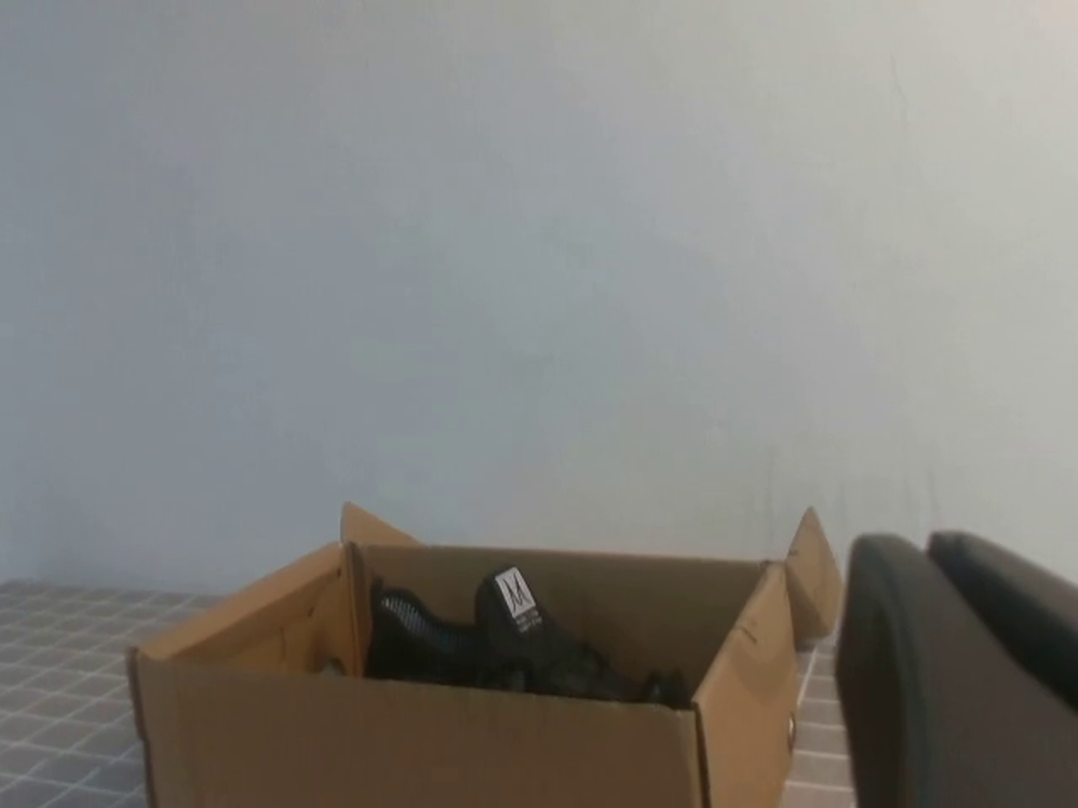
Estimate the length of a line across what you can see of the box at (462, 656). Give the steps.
Physical size ≈ 37.8 cm
Edges: (128, 656), (794, 656)
Size in pixels = 794 - 128 = 666 px
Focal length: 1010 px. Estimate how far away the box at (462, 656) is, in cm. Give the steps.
Depth = focal length * physical size / size in pixels = 1010 * 37.8 / 666 = 57.3 cm
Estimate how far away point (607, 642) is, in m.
0.67
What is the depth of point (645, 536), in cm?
85.0
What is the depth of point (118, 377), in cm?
103.0
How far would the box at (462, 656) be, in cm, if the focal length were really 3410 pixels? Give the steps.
Depth = focal length * physical size / size in pixels = 3410 * 37.8 / 666 = 193.5 cm
